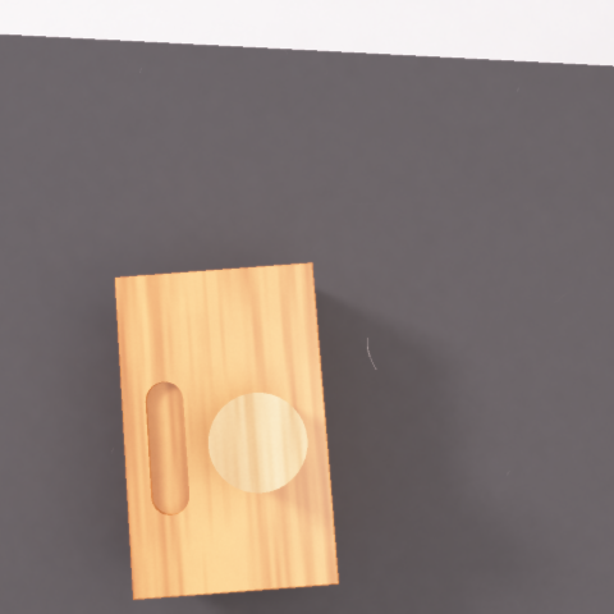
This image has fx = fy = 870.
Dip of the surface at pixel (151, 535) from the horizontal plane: 0 deg
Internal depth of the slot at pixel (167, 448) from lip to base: 5 mm
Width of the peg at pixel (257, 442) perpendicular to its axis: 32 mm
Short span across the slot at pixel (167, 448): 14 mm
